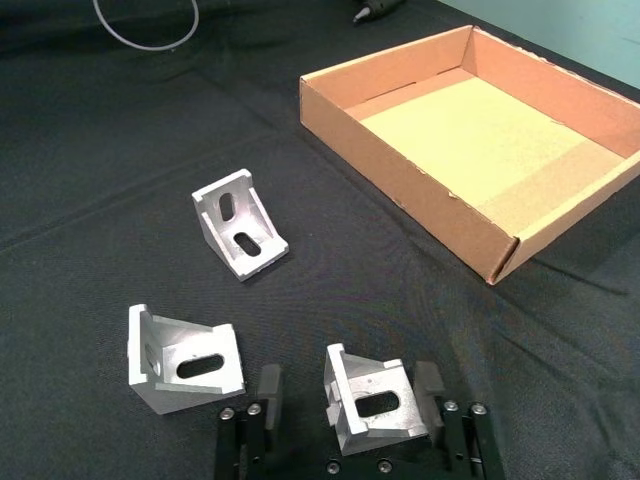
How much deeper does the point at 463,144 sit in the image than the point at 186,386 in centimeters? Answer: 15.2 cm
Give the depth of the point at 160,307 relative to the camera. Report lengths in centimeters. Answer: 21.3 cm
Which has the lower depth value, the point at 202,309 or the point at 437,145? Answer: the point at 202,309
